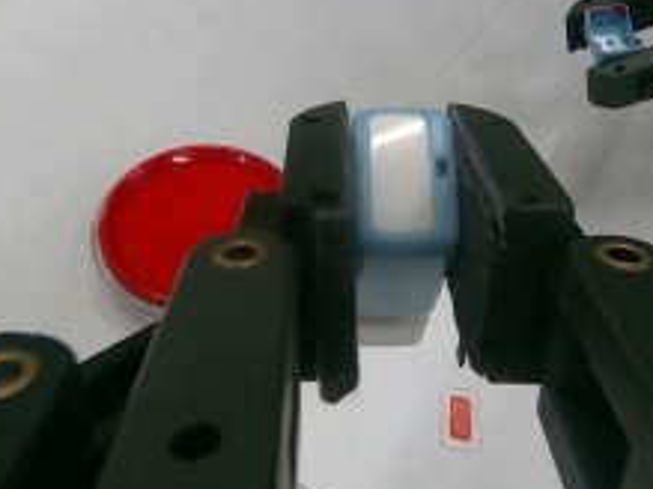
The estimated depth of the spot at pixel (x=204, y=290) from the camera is 7 cm.
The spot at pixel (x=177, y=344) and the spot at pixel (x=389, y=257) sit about 4 cm from each other.
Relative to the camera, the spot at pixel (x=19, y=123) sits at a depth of 29 cm.
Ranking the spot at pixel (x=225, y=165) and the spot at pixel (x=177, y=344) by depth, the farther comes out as the spot at pixel (x=225, y=165).
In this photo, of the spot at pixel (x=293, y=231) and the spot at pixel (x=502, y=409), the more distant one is the spot at pixel (x=502, y=409).
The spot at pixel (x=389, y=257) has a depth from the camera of 10 cm.
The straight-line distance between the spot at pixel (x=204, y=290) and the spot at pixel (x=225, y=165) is 19 cm.
